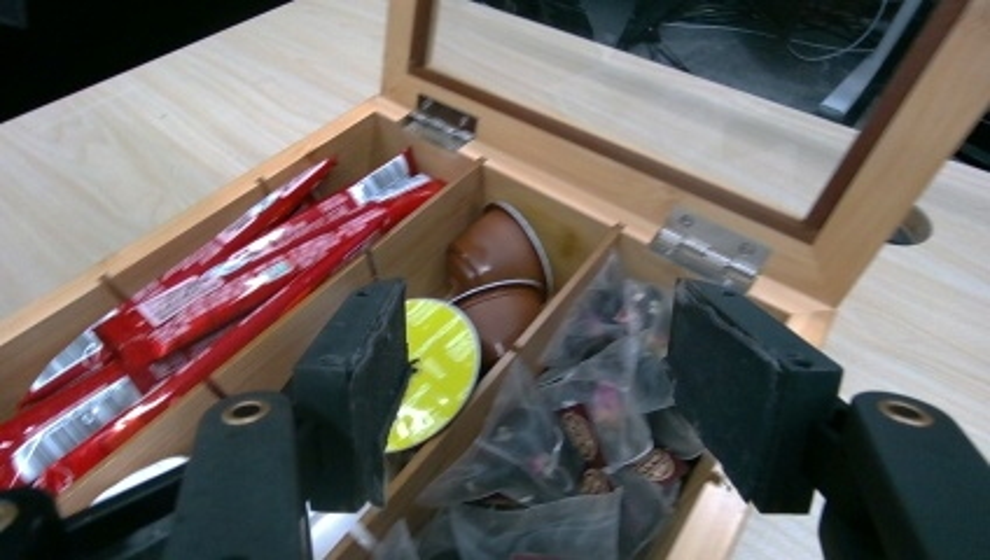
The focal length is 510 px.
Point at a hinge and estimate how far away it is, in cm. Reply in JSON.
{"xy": [703, 246], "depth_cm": 19.3}
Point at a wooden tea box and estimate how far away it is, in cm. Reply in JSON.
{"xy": [654, 169], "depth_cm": 19.8}
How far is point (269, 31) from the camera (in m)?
0.471
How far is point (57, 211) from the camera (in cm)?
32.0
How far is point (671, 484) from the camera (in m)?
0.169
